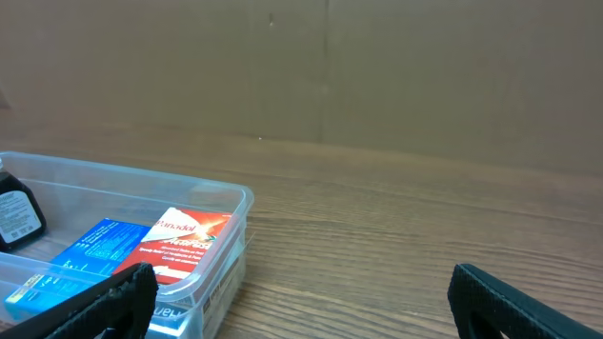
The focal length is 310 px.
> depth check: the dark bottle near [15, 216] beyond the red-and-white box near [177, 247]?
yes
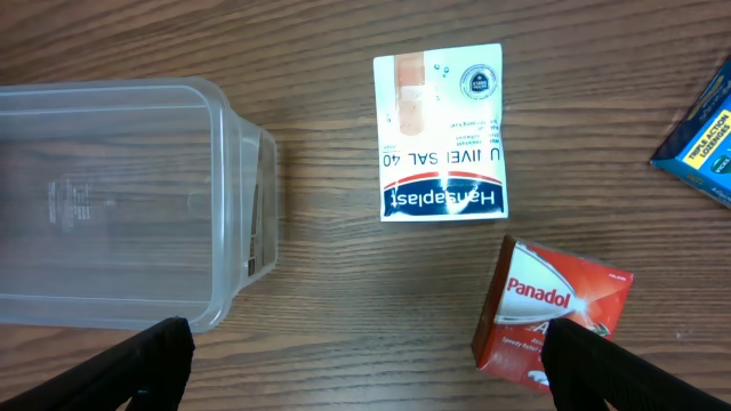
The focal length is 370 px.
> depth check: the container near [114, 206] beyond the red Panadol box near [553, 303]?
yes
